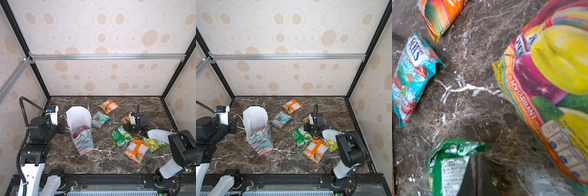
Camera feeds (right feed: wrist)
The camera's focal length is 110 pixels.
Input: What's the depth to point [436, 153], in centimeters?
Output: 11.2 cm.
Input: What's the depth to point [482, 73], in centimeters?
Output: 15.5 cm.
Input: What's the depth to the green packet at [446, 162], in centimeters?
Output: 10.4 cm.
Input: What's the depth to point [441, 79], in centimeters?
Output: 19.2 cm.
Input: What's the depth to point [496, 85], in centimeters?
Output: 14.4 cm.
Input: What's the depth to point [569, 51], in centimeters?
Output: 7.3 cm.
